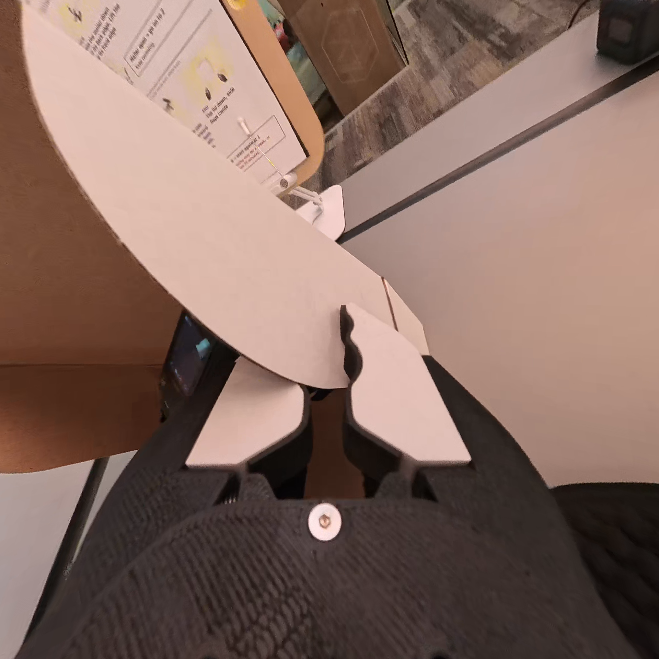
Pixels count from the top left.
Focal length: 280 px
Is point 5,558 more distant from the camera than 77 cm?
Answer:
Yes.
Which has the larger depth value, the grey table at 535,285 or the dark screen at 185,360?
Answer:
The grey table.
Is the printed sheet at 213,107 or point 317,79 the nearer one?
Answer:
The printed sheet at 213,107.
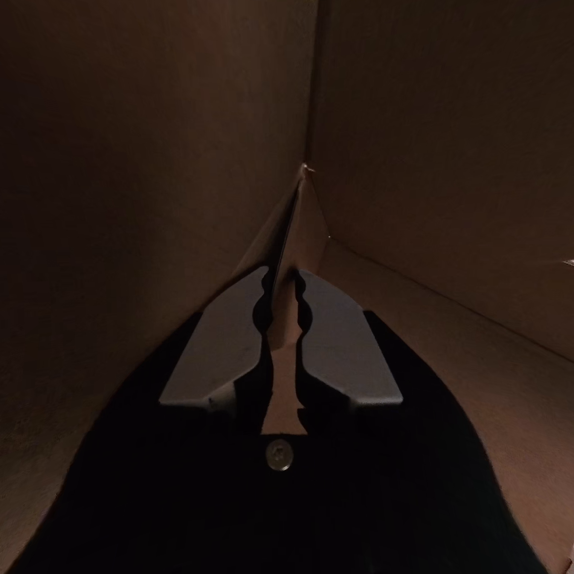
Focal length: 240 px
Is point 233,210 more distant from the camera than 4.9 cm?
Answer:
Yes.
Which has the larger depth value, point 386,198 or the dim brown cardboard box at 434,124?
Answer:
Point 386,198.
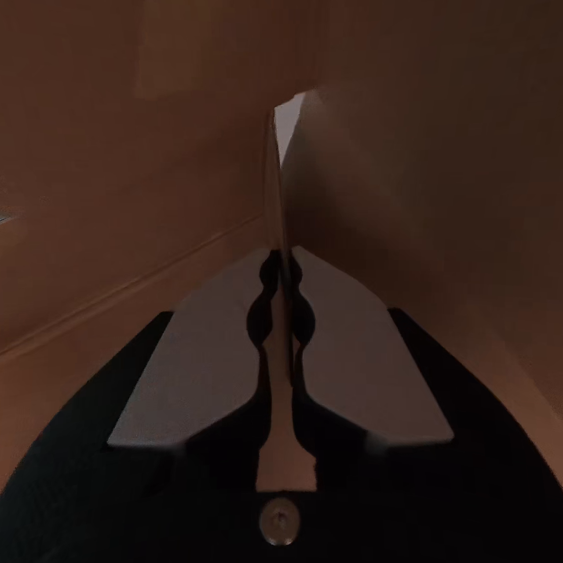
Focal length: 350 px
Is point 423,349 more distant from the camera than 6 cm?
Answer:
Yes.
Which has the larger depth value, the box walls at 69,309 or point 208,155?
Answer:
The box walls at 69,309.
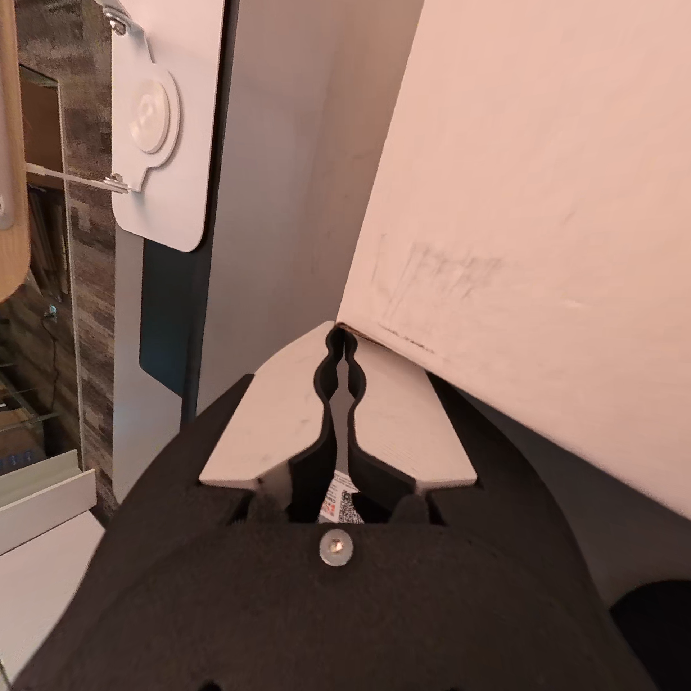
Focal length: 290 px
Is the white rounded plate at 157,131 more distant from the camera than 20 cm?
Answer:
Yes.
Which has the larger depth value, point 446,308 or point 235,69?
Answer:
Point 235,69.
